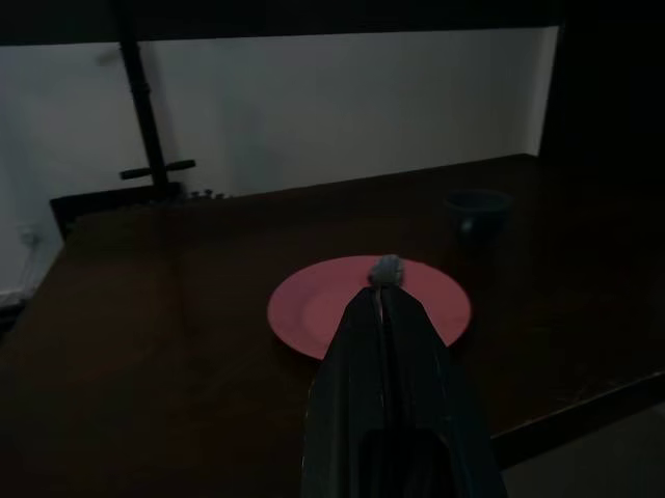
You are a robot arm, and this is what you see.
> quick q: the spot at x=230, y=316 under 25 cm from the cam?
No.
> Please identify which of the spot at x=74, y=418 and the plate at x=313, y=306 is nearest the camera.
The closer one is the spot at x=74, y=418.
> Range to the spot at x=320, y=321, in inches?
Roughly 16.7 in from the viewpoint.
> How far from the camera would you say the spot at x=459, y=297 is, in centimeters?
About 45.1 cm from the camera.
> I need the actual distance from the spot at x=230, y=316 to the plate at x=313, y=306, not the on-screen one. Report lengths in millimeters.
Somewhere around 92 mm.
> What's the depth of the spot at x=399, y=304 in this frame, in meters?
About 0.094 m from the camera.
